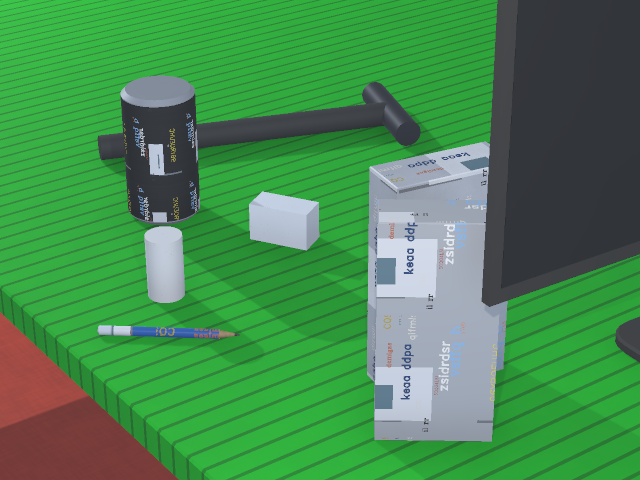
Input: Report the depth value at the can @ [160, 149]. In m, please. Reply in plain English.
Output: The can @ [160, 149] has a depth from the camera of 1.35 meters.
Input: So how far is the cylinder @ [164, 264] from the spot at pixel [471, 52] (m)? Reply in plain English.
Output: The distance separating the cylinder @ [164, 264] and the spot at pixel [471, 52] is roughly 0.65 meters.
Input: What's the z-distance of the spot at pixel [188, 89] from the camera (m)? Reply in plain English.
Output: The spot at pixel [188, 89] is at a depth of 1.35 meters.
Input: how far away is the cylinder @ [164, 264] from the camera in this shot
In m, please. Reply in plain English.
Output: The distance from the camera to the cylinder @ [164, 264] is 1.25 meters.
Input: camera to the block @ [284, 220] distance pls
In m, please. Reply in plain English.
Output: The camera sees the block @ [284, 220] at a depth of 1.34 meters.
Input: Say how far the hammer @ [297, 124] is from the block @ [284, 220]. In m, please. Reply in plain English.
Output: The direct distance between the hammer @ [297, 124] and the block @ [284, 220] works out to 0.23 meters.
